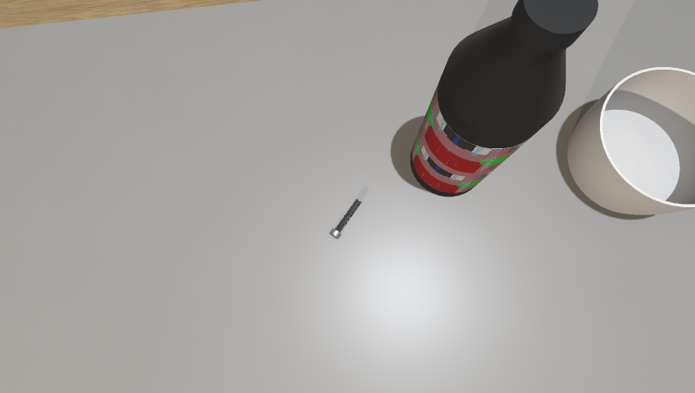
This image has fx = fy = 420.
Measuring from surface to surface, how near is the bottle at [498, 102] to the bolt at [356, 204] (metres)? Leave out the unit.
0.053
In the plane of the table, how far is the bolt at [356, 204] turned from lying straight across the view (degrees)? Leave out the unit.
55
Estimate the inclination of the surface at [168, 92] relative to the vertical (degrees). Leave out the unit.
90
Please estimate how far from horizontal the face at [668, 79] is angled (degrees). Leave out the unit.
89
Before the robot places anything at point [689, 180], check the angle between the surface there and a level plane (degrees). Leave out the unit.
79
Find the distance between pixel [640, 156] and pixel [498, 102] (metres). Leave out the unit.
0.244
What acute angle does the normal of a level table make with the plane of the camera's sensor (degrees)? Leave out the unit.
77
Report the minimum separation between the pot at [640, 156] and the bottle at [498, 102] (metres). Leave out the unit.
0.067
